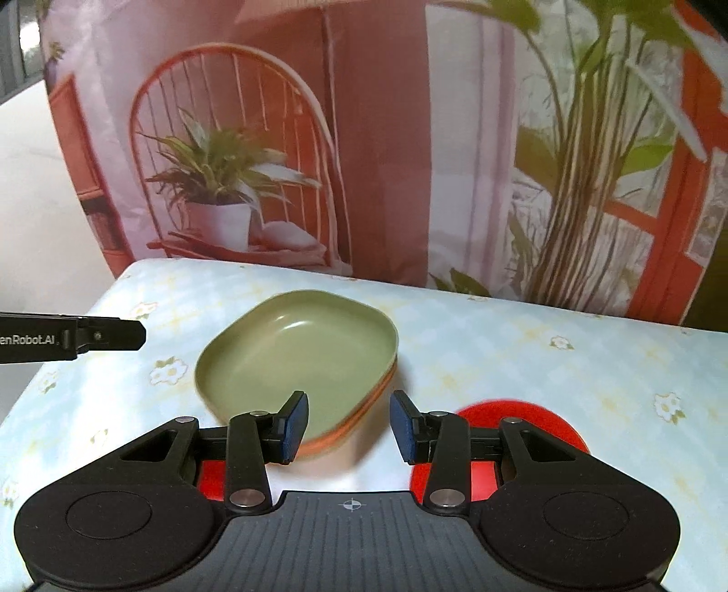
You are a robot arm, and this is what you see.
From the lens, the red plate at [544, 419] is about nineteen centimetres away.
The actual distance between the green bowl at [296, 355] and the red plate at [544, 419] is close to twenty-one centimetres.
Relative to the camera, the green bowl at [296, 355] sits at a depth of thirty centimetres.
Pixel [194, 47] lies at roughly thirty-two centimetres from the camera.
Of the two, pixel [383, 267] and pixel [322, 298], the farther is pixel [383, 267].
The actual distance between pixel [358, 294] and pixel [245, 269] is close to seventeen centimetres.
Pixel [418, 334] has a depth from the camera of thirty-three centimetres.
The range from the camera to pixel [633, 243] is twenty-nine centimetres.
